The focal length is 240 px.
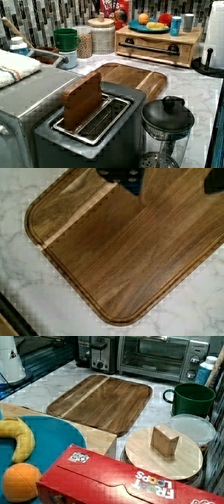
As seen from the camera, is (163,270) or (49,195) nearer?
(163,270)

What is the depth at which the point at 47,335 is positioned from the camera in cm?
46.3

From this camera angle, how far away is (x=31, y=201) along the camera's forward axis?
19.56 inches

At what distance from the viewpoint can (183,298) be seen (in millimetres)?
443

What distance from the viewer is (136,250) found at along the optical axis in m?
0.446

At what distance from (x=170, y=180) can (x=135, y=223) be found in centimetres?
10.9

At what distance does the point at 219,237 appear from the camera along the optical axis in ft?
1.432

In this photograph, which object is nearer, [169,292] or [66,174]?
[169,292]

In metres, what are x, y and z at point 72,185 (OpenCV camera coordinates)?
(-0.078, -0.133, 0.481)

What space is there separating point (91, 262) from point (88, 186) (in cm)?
15.2

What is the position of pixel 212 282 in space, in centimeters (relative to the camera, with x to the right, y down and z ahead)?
(19.1, 5.8, 44.1)

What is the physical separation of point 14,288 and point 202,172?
43.5 cm

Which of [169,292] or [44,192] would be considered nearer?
[169,292]

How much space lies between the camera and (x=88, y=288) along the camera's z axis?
450 mm

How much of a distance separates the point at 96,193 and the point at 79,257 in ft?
0.427

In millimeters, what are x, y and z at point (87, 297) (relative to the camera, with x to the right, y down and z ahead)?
(-46, 86, 450)

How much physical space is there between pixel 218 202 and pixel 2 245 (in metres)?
0.436

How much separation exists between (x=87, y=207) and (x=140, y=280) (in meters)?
0.176

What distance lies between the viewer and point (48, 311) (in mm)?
468

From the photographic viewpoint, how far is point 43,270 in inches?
18.79

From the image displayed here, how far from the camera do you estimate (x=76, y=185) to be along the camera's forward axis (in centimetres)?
48.0
